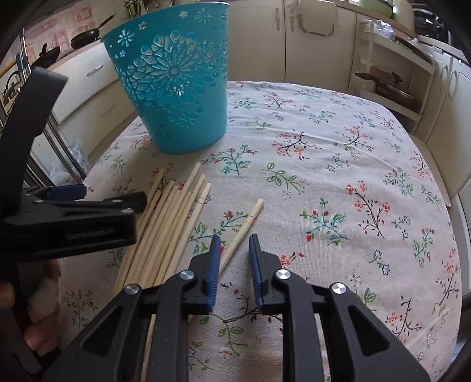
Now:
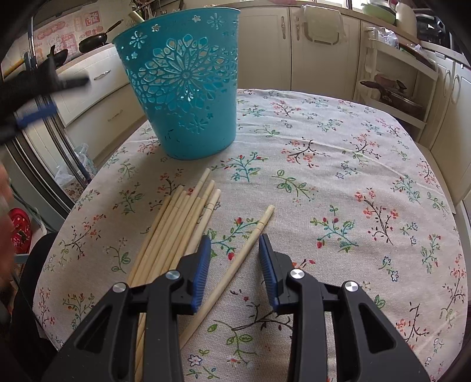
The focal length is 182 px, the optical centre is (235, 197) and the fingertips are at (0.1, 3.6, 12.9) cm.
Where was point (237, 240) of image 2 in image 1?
[227, 234]
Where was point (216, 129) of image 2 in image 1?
[206, 123]
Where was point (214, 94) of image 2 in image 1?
[203, 89]
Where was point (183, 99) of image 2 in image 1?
[172, 95]
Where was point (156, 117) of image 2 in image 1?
[146, 113]
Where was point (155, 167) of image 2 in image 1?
[146, 163]
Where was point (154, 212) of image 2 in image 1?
[147, 207]
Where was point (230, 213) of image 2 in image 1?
[220, 206]
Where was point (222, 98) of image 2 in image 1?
[211, 92]
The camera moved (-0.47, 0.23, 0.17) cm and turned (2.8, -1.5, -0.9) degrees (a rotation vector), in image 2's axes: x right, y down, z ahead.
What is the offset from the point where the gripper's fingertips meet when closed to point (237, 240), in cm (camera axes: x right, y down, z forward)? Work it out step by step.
Match in image 1: (227, 234)
Lens distortion: small
Corrected for the turn = (227, 234) rotated by (-2.8, 1.5, 0.9) degrees = (231, 243)
Shift in x = 231 - 237 = -6 px, too small to triangulate
Depth by eye ≈ 13.2 cm
Right of the camera ≈ 0.1 cm
Down from the camera ≈ 3.3 cm
From the fingertips = (right, down, depth) - fingertips = (0.1, 3.3, 13.2) - (0.1, 3.6, 12.9) = (0.0, -0.3, 0.3) cm
If I closed now, would that point be between the fingertips? yes
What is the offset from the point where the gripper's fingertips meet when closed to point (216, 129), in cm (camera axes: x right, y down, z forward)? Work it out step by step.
Match in image 1: (206, 123)
Lens distortion: small
Corrected for the turn = (206, 123) rotated by (-2.8, 1.5, 0.9) degrees = (212, 133)
Shift in x = 212 - 216 = -4 px, too small to triangulate
Depth by eye ≈ 18.1 cm
Right of the camera ≈ -2.0 cm
Down from the camera ≈ -7.2 cm
From the fingertips = (right, down, depth) - fingertips = (-2.0, -7.2, 18.1) - (0.1, 3.6, 12.9) = (-2.1, -10.8, 5.2) cm
If I closed now, would that point be between the fingertips? no
